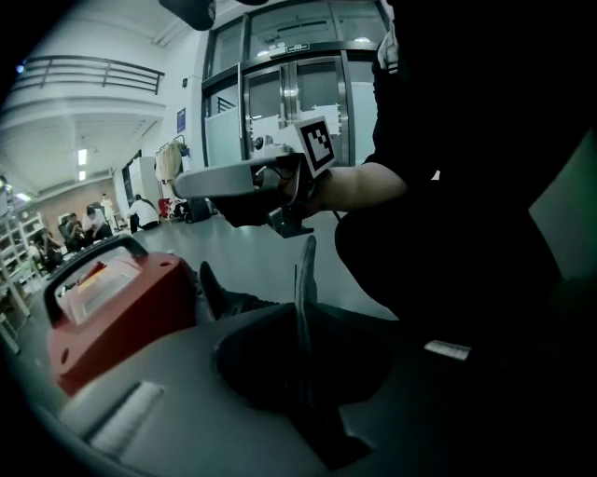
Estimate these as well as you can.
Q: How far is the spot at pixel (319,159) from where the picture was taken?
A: 158 millimetres
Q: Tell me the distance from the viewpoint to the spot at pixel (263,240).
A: 1319 millimetres
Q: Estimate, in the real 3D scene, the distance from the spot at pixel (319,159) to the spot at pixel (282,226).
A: 100 millimetres
